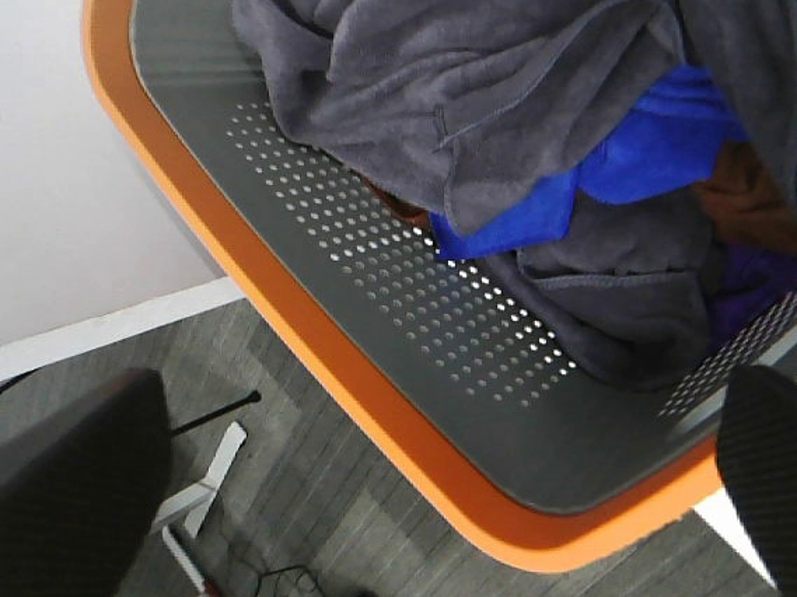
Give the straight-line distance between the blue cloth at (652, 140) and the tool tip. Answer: approx. 9.8 in
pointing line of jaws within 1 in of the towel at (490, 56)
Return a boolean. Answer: false
